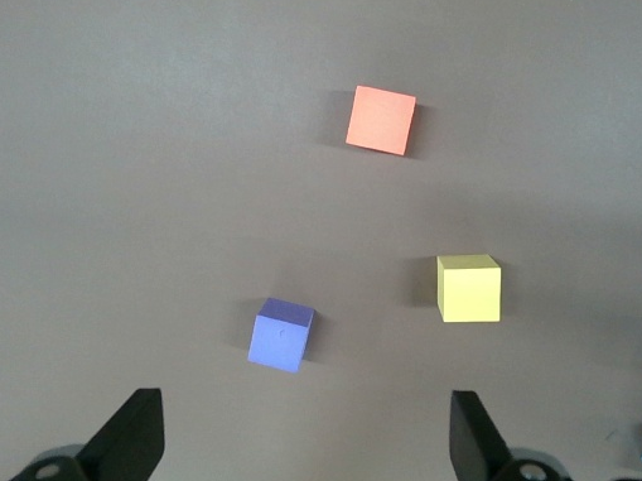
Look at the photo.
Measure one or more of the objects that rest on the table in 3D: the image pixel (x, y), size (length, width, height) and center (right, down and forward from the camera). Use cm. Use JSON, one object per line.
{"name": "yellow cube", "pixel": [468, 285], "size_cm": [6.6, 6.5, 6.3], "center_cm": [16.3, 5.0, 55.4]}
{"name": "purple cube", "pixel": [281, 327], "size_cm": [6.7, 6.2, 5.8], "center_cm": [-4.5, 10.8, 59.3]}

